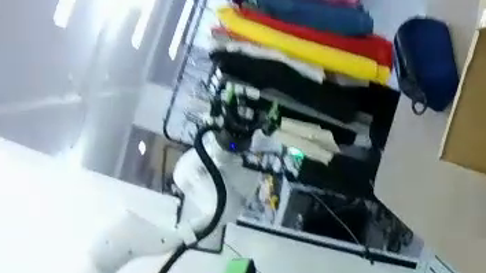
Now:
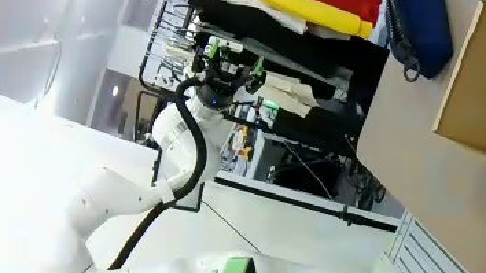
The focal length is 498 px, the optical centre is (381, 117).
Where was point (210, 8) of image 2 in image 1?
[231, 62]
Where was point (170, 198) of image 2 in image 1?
[192, 239]
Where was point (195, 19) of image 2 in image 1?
[217, 73]
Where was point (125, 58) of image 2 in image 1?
[150, 114]
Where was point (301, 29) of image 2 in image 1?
[320, 78]
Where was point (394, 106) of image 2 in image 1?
[408, 142]
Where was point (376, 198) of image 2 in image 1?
[404, 242]
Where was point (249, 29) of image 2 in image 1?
[268, 79]
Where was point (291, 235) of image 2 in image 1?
out of view
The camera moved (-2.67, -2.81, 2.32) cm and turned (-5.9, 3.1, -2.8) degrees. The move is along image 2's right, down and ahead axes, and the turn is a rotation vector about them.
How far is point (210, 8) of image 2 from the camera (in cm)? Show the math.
Same point in image 1: (231, 62)
Lens distortion: too large to triangulate
Depth ≈ 189.2 cm
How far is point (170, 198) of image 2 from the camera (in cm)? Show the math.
Same point in image 1: (192, 239)
Lens distortion: too large to triangulate
Depth ≈ 94.3 cm
